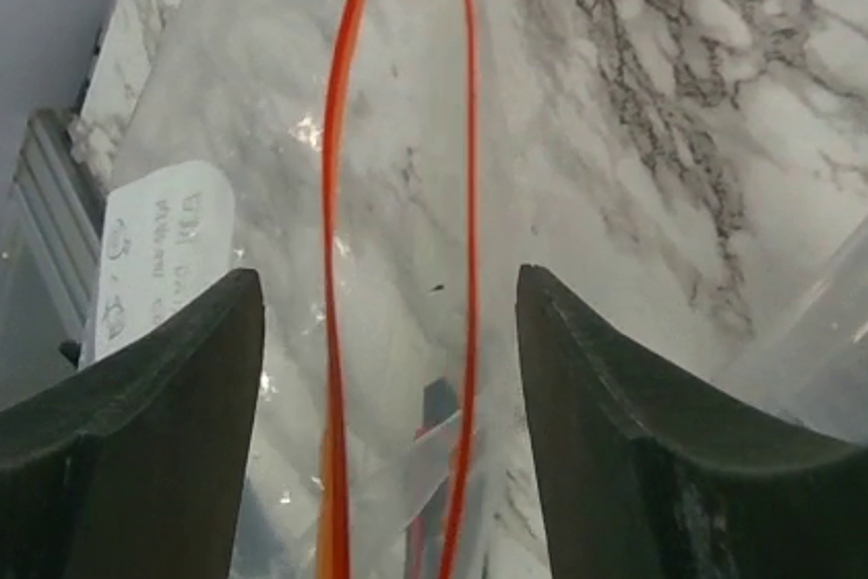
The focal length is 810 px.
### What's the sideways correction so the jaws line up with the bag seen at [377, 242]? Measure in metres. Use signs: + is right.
-0.011

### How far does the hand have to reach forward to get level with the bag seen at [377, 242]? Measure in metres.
0.118

